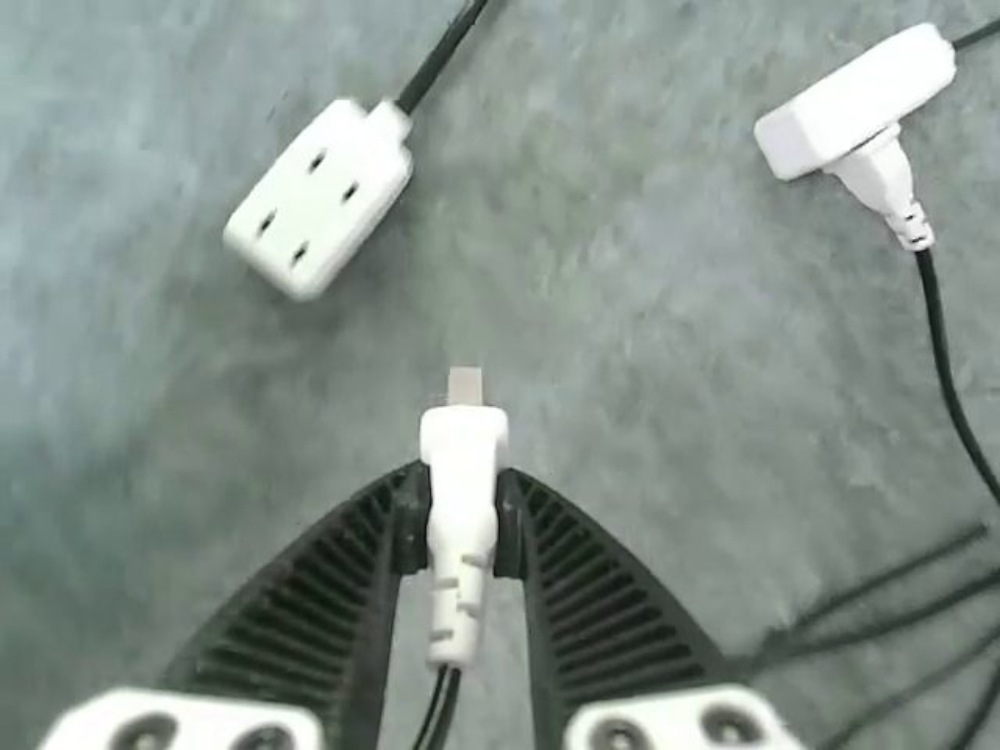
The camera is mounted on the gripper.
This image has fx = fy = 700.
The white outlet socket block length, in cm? approximately 5.9 centimeters
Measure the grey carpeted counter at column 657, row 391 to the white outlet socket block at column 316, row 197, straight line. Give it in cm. approximately 11.8 centimeters
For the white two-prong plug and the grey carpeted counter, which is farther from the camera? the grey carpeted counter
